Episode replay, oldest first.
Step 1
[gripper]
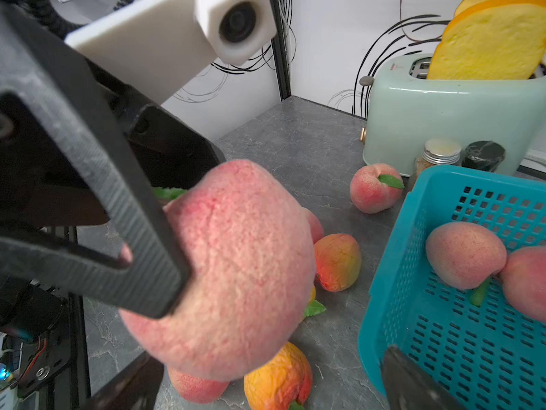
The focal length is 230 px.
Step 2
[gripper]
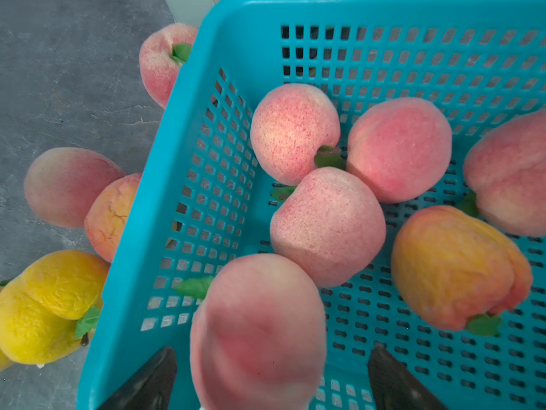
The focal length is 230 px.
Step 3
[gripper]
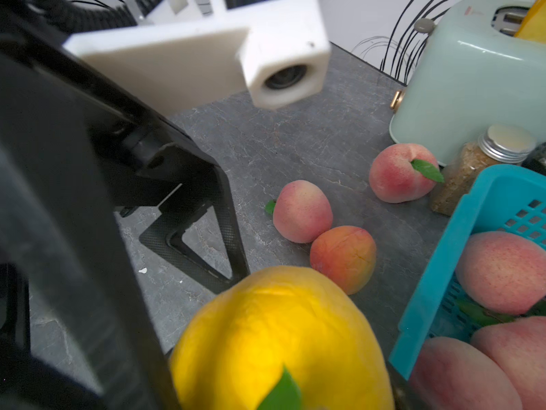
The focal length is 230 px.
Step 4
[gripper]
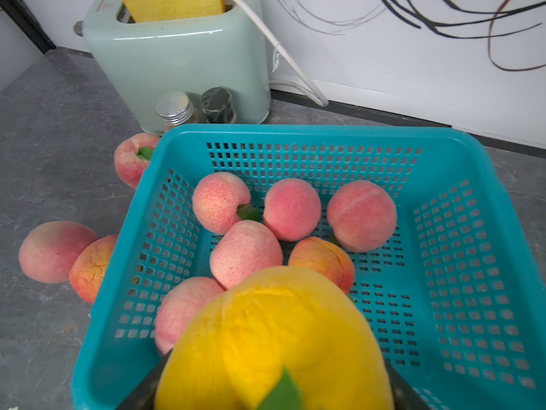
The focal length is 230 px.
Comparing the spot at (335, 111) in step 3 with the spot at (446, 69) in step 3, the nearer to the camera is the spot at (446, 69) in step 3.
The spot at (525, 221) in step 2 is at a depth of 148 mm.
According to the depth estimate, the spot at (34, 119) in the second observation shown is 307 mm from the camera.
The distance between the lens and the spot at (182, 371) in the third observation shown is 63 mm.
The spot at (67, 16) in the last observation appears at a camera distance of 517 mm.
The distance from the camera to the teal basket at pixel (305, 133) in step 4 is 253 mm.
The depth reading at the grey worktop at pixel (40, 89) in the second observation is 320 mm.
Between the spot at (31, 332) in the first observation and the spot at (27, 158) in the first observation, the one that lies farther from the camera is the spot at (31, 332) in the first observation.
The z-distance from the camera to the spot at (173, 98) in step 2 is 143 mm.
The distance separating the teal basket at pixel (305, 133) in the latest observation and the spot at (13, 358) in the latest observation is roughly 431 mm.
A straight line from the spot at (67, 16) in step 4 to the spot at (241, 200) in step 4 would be 634 mm long.
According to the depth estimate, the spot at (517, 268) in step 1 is 248 mm from the camera.
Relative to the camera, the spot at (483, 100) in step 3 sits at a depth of 265 mm.
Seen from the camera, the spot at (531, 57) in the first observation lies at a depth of 265 mm.
